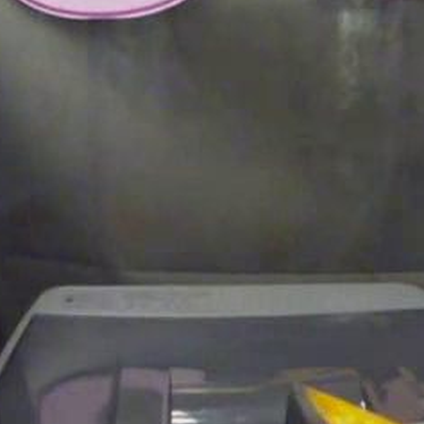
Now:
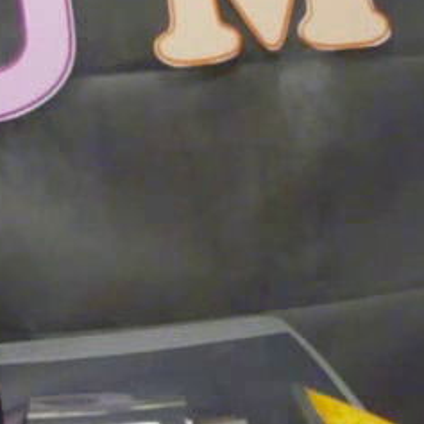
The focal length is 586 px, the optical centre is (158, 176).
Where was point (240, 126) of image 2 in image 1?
[388, 66]
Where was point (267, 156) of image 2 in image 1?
[411, 104]
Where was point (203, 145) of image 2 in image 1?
[347, 82]
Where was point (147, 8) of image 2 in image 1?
out of view
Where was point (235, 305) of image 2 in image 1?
[345, 262]
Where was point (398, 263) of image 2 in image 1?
out of view
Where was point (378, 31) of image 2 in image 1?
out of view
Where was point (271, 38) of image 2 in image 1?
out of view
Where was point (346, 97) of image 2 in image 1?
out of view
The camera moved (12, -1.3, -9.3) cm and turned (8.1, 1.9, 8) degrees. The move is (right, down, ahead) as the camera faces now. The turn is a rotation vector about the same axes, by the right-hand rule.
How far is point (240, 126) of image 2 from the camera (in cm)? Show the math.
Match in image 1: (388, 66)
Lens distortion: too large to triangulate
Depth: about 72.9 cm
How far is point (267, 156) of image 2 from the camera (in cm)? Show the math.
Match in image 1: (411, 104)
Lens distortion: too large to triangulate
Depth: about 73.2 cm
